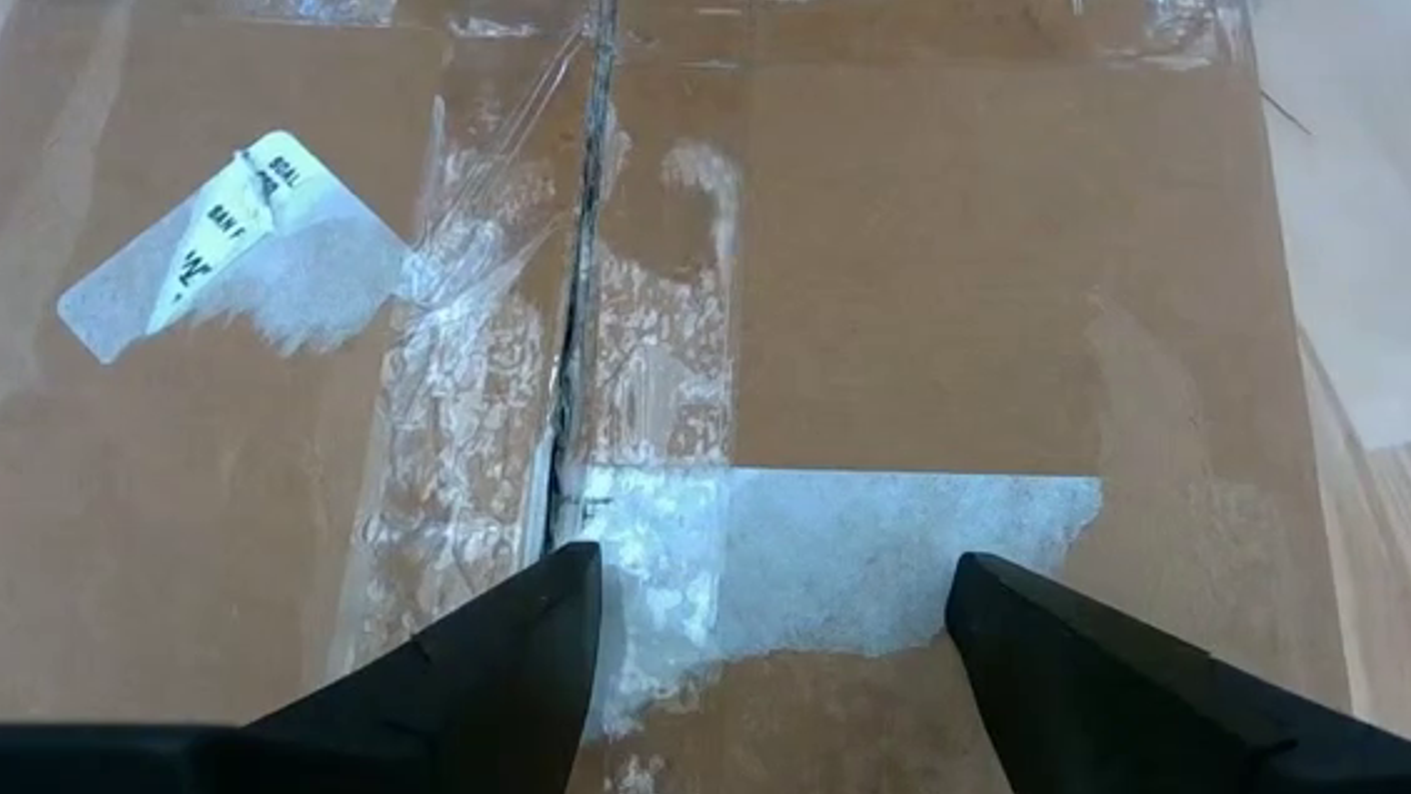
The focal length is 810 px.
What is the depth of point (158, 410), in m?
0.126
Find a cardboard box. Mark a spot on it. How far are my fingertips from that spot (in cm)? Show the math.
Where the fingertips would meet: pixel (781, 593), depth ≈ 11.0 cm
Cardboard box: pixel (940, 345), depth ≈ 12.3 cm
Ahead = object depth - fingertip depth = 12.3 - 11.0 = 1.3 cm
Right of the fingertips ≈ 2.6 cm
Down from the fingertips ≈ -3.5 cm
Distance = √(ahead² + right² + down²) = √(1.3² + 2.6² + (-3.5)²) = 4.5 cm
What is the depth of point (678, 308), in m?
0.126
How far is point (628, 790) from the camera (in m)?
0.106
